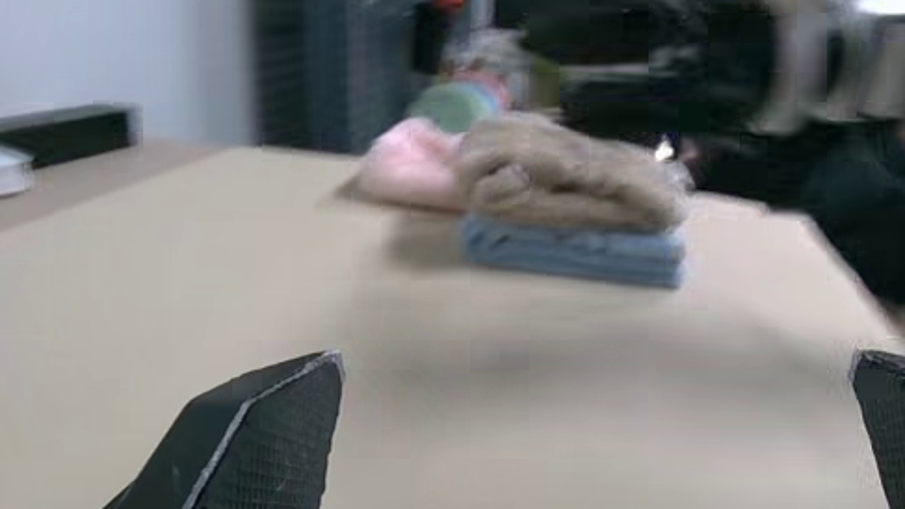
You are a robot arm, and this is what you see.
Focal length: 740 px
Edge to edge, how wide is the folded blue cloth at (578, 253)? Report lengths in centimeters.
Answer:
3.2 cm
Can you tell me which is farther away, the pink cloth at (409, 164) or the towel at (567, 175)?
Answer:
the pink cloth
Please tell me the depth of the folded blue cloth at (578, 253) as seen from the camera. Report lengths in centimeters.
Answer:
48.7 cm
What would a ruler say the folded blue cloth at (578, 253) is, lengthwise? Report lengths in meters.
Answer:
0.146 m
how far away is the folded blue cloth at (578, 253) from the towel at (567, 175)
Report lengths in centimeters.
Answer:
5.2 cm
